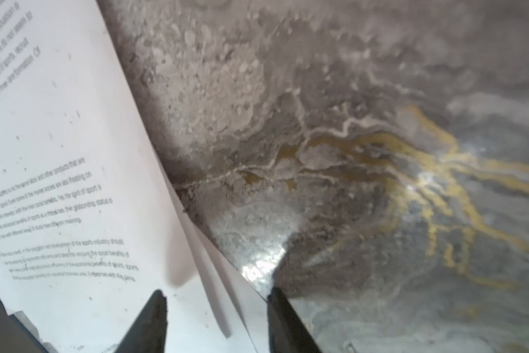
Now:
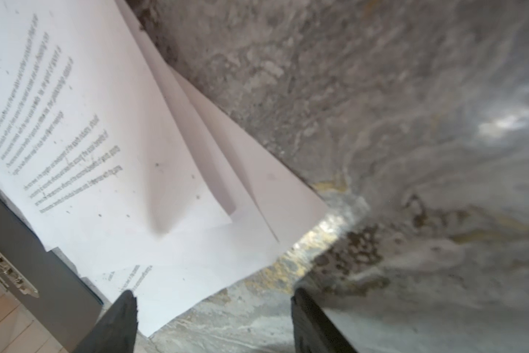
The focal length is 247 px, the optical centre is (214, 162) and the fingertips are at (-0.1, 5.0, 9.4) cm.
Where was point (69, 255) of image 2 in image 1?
[34, 320]
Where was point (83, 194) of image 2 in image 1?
[77, 278]
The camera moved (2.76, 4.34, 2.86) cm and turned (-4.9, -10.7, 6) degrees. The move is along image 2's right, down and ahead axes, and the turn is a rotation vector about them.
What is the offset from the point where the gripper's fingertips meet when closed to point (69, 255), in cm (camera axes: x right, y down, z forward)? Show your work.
Same point in image 1: (34, 320)
Lens distortion: small
Corrected for the turn = (34, 320) rotated by (4.9, 10.7, -6) degrees = (116, 291)
Shift in x = 116 - 69 = 47 px
Pixels from centre = 116 - 214 = -98 px
Depth = (focal length * move right - pixels from centre * move ahead) / shift = (247 * 2.76 - (-98) * 2.86) / 47 = (681.72 - (-280.28)) / 47 = 962 / 47 = 20.5 cm
Right of the camera ~ -12.0 cm
Down from the camera ~ 7.2 cm
Offset = (right, down, depth) - fingertips = (-12.0, 7.2, 20.5) - (-0.1, 5.0, 9.4) = (-11.9, 2.2, 11.1) cm
Between the fingers? no
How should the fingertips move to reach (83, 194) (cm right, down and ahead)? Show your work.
Same point in image 1: (77, 278)
Lens distortion: small
Corrected for the turn = (77, 278) rotated by (4.9, 10.7, -6) degrees = (146, 256)
Shift in x = 146 - 83 = 63 px
Pixels from centre = 146 - 214 = -68 px
Depth = (focal length * move right - pixels from centre * move ahead) / shift = (247 * 2.76 - (-68) * 2.86) / 63 = (681.72 - (-194.48)) / 63 = 876.2 / 63 = 13.9 cm
Right of the camera = (x - centre x) * depth / focal length = (83 - 214) * 13.9 / 247 = -7.4 cm
Down from the camera = (y - centre y) * depth / focal length = (194 - 162) * 13.9 / 247 = 1.8 cm
Offset = (right, down, depth) - fingertips = (-7.4, 1.8, 13.9) - (-0.1, 5.0, 9.4) = (-7.3, -3.2, 4.5) cm
Between the fingers? no
